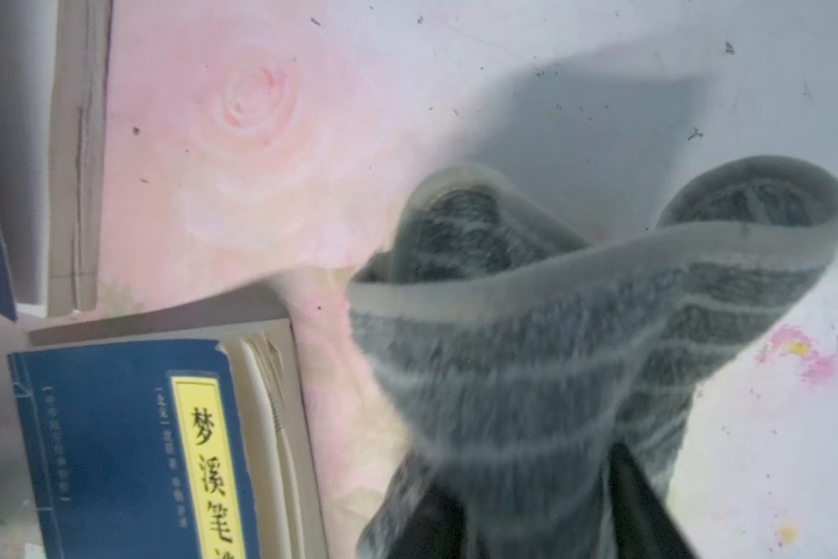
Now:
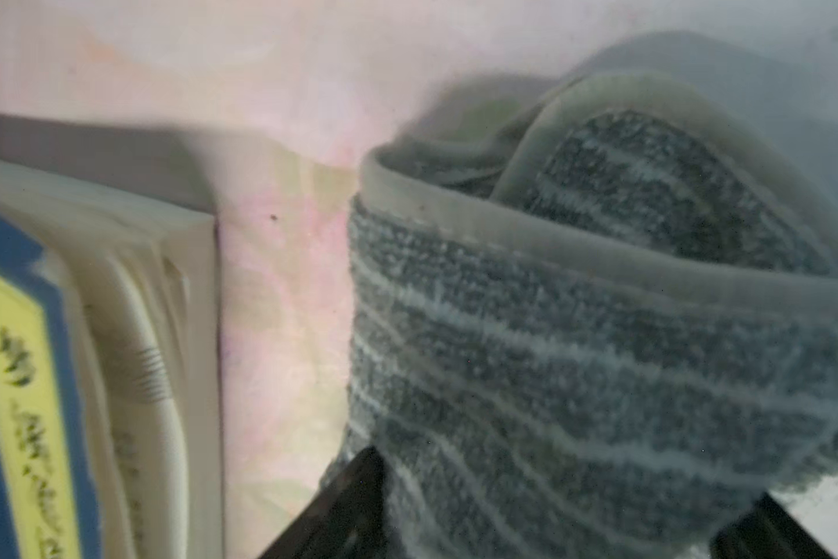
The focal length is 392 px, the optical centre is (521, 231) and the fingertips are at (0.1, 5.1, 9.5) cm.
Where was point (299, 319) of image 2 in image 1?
[344, 365]
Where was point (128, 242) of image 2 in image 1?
[249, 334]
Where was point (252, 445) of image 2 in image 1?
[333, 468]
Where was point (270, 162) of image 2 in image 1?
[311, 277]
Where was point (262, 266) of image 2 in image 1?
[318, 339]
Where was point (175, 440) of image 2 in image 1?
[288, 459]
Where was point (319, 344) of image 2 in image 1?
[358, 378]
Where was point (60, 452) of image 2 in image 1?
[229, 478]
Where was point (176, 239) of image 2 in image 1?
[272, 330]
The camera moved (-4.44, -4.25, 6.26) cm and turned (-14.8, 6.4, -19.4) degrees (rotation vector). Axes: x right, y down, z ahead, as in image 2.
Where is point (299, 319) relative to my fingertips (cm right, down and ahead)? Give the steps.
In image 1: (344, 365)
Lens distortion: small
With the camera's turn undone = (344, 365) rotated by (14.8, -6.4, 19.4) degrees = (277, 191)
Shift in y = 191 - 319 = -128 px
Pixels from centre = 191 - 231 = -40 px
Depth = (focal length × move down - pixels from centre × move ahead) / shift = (392 × (-4.25) - (-40) × 6.26) / (-128) = (-1666 - (-250.4)) / (-128) = -1415.6 / (-128) = 11.1 cm
Right of the camera ≈ -6.3 cm
Down from the camera ≈ 2.3 cm
From the fingertips = (right, down, depth) - fingertips = (-6.3, 2.3, 11.1) - (0.1, 5.1, 9.5) = (-6.4, -2.8, 1.6) cm
Between the fingers? no
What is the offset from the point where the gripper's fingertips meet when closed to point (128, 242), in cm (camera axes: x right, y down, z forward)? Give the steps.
In image 1: (249, 334)
Lens distortion: small, but non-square pixels can throw off triangulation
Estimated depth ≈ 8.0 cm
Right of the camera = (x - centre x) × depth / focal length = (128 - 521) × 8.0 / 392 = -8.0 cm
Down from the camera = (y - centre y) × depth / focal length = (242 - 231) × 8.0 / 392 = 0.2 cm
From the fingertips = (right, down, depth) - fingertips = (-8.0, 0.2, 8.0) - (0.1, 5.1, 9.5) = (-8.1, -4.9, -1.5) cm
Between the fingers? no
